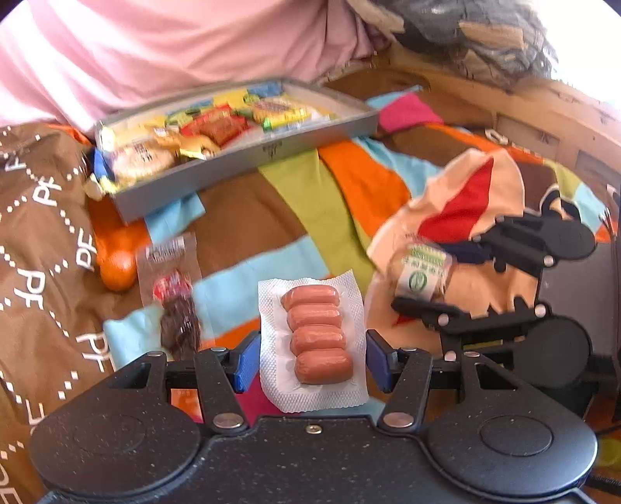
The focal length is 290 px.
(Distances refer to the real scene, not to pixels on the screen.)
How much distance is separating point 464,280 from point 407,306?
0.306ft

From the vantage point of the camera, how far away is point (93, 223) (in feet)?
0.699

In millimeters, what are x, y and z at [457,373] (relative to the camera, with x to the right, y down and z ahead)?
(52, 38, 90)

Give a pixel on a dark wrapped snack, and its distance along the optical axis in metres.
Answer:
[175,295], 0.192 metres

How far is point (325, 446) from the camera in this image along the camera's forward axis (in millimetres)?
52

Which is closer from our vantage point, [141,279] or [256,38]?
[141,279]

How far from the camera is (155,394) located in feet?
0.214

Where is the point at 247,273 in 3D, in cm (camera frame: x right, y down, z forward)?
(-5.2, 0.5, 22.5)

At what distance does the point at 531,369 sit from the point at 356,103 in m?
0.404

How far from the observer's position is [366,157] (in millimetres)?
335

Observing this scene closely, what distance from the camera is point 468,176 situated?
12.39 inches

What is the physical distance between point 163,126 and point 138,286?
0.288m

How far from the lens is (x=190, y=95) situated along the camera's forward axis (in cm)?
38.7

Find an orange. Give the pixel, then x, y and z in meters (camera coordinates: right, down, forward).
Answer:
[117, 271], at (-0.156, 0.003, 0.192)

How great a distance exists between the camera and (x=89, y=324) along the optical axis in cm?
16.5

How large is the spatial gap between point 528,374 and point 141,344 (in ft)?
0.771

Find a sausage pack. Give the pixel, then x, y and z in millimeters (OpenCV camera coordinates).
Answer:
[316, 335], at (2, 35, 148)

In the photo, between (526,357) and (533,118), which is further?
(533,118)

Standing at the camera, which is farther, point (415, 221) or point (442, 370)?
point (415, 221)

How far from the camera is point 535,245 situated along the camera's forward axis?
0.161 metres
